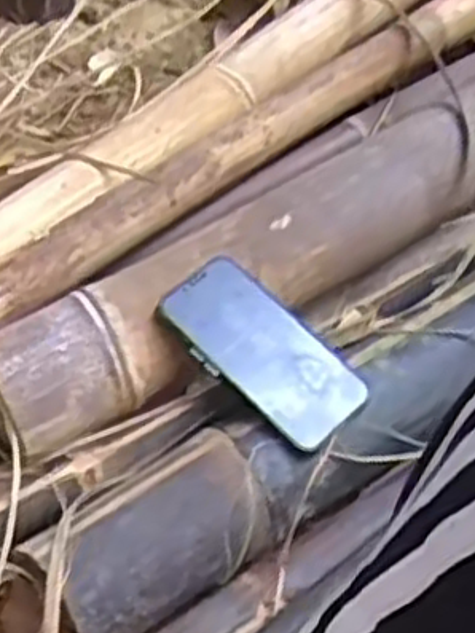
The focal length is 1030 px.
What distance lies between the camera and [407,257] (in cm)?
85.5

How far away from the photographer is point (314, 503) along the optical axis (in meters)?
0.701

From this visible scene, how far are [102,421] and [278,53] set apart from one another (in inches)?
15.31

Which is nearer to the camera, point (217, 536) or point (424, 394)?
point (217, 536)

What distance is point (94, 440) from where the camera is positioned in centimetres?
70.7

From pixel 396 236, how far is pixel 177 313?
8.30 inches

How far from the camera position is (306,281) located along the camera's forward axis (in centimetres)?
77.2

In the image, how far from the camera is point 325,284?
783 mm

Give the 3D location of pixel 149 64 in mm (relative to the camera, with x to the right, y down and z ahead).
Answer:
(-88, -250, 1013)

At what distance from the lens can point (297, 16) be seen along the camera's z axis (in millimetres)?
948

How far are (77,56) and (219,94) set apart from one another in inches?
7.94

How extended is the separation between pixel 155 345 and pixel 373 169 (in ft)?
0.779

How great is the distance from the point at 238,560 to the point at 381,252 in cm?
27.6

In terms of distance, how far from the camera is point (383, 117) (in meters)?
0.913

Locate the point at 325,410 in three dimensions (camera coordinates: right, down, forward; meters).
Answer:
(0.058, 0.062, 0.698)

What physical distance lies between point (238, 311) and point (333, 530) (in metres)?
0.160

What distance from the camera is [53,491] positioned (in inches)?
26.22

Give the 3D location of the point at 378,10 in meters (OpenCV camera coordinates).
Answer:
(0.129, -0.282, 0.960)

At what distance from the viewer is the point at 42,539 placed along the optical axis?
64.3 cm
